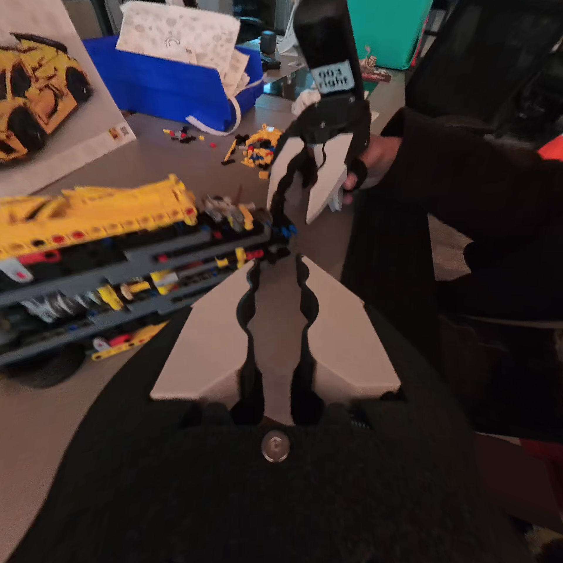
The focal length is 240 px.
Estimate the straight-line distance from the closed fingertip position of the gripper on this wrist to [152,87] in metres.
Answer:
0.532

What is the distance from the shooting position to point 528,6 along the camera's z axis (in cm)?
74.8

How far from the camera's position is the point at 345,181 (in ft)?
0.796

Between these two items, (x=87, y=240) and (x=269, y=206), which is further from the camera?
(x=269, y=206)

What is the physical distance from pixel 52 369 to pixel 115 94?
583 mm

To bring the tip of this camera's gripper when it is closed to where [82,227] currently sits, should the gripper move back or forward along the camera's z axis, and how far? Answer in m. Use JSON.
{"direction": "back", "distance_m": 0.030}

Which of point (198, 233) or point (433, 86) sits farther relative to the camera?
point (433, 86)

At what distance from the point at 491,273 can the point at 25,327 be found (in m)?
0.479

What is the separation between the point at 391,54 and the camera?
1006 millimetres

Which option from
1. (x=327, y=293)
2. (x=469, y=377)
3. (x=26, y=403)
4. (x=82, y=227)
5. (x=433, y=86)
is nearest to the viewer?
(x=327, y=293)

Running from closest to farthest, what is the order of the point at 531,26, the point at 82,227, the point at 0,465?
the point at 82,227 < the point at 0,465 < the point at 531,26

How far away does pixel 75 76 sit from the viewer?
34.6 cm

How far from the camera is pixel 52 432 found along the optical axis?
0.164 metres

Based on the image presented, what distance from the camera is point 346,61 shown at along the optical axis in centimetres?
22.1

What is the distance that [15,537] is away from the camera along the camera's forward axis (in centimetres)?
13.4

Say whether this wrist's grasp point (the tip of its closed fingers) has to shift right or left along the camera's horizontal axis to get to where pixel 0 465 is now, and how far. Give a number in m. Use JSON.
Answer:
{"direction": "left", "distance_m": 0.180}

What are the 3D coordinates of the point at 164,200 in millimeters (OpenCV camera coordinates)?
(-71, -50, 144)

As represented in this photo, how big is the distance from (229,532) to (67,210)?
6.65 inches

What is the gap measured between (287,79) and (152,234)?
0.901 meters

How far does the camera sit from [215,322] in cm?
8.6

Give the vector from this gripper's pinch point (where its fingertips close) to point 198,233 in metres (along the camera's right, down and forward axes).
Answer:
(-0.055, -0.017, 0.005)

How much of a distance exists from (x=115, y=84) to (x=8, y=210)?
0.536 metres

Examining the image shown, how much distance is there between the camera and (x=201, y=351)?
0.075 meters

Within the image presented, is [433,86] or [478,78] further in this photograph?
[433,86]

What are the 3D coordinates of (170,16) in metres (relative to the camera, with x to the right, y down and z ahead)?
(-0.228, -0.544, 0.485)

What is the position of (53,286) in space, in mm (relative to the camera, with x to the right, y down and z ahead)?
(-129, 3, 134)

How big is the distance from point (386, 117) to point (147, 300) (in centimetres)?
75.8
